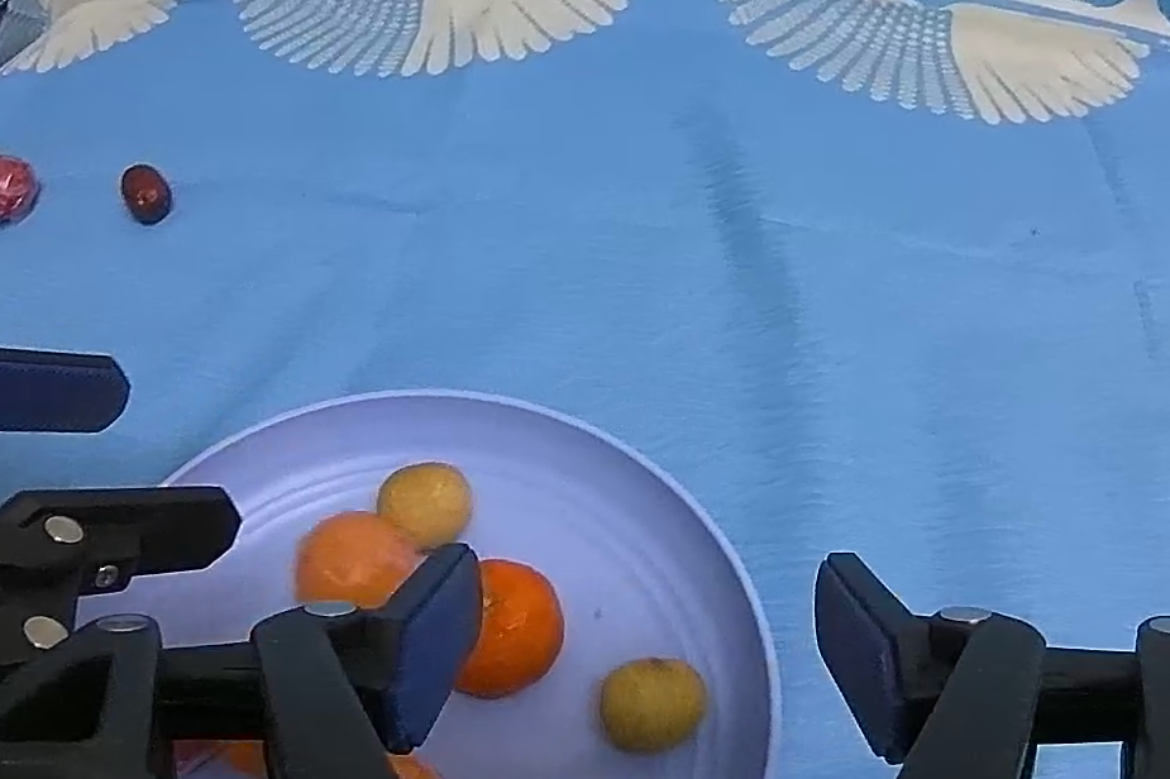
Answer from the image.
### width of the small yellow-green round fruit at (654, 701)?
0.027 metres.

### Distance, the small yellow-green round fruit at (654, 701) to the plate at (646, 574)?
0.046 metres.

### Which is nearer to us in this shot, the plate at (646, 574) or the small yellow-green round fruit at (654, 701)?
The small yellow-green round fruit.

